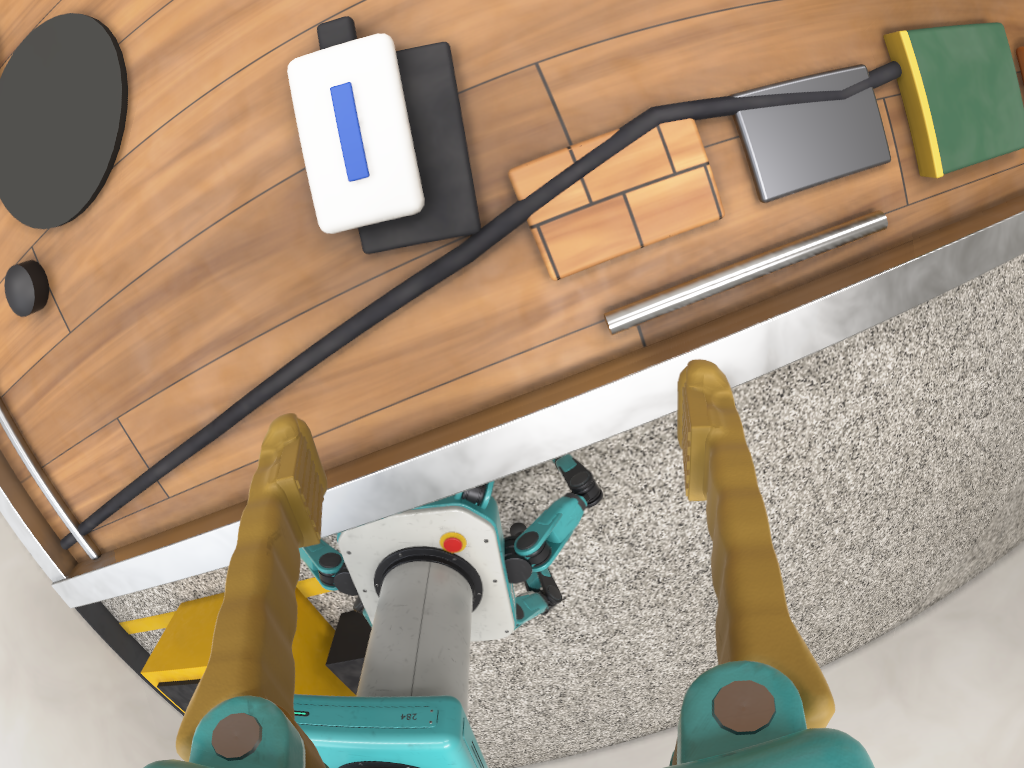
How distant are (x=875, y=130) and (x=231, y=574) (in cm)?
45.2

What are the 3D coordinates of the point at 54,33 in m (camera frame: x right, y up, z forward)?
(-0.373, 0.286, 0.237)

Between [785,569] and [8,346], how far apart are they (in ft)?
6.368

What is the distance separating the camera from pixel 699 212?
1.051ft

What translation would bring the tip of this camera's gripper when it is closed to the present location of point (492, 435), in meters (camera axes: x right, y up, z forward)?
(-0.007, -0.020, 0.176)

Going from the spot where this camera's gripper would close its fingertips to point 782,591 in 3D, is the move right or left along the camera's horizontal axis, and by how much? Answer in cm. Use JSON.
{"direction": "right", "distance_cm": 5.4}

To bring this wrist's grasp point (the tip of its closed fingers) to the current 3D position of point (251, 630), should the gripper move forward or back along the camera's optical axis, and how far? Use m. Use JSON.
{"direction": "back", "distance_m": 0.089}

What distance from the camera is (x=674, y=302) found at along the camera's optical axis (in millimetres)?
338

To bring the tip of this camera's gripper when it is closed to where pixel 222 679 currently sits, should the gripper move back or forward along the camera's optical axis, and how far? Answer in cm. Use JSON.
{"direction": "back", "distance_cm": 10.2}

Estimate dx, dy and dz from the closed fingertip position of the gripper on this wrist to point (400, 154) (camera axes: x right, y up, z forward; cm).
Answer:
(-6.0, 15.2, 11.0)

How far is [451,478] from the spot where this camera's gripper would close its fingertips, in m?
0.199

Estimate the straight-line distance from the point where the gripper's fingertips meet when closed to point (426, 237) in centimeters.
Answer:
19.0

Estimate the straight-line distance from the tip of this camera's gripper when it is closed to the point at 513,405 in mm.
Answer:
192

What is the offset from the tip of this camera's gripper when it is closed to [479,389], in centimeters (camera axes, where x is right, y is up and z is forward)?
(-1.7, 1.1, 20.0)

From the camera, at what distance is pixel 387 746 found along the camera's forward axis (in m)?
0.484

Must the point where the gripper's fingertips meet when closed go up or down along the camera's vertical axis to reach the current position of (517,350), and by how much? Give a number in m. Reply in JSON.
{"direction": "up", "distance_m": 0.039}

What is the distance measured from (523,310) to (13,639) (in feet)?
7.006

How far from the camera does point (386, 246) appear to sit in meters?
0.325

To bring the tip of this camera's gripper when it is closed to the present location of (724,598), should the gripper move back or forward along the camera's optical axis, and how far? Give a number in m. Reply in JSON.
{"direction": "back", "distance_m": 0.090}

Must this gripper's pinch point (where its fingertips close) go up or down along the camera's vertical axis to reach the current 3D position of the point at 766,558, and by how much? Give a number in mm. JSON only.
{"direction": "down", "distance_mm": 18}
